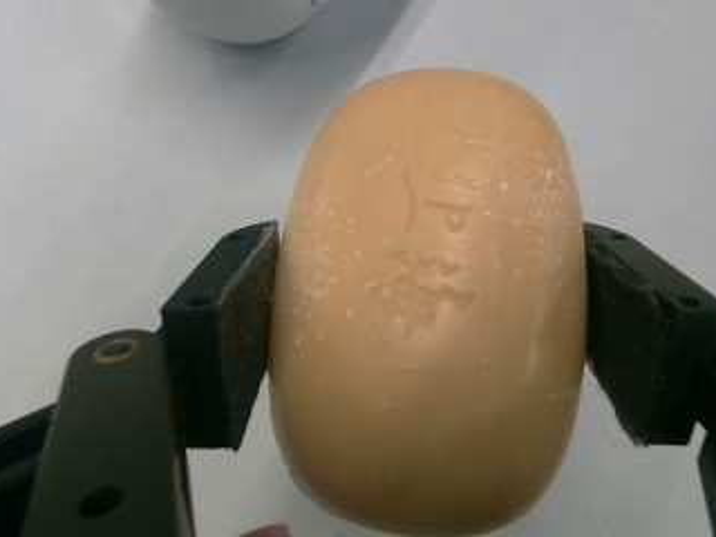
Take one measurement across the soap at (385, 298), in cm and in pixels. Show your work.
Actual size ≈ 5.6 cm
Endpoints: (273, 293), (586, 309)
Size in pixels = √((586 − 273)² + (309 − 293)²) = 313 px
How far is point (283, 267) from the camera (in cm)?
9.0
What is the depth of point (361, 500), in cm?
7.7
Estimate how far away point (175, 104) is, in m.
0.191
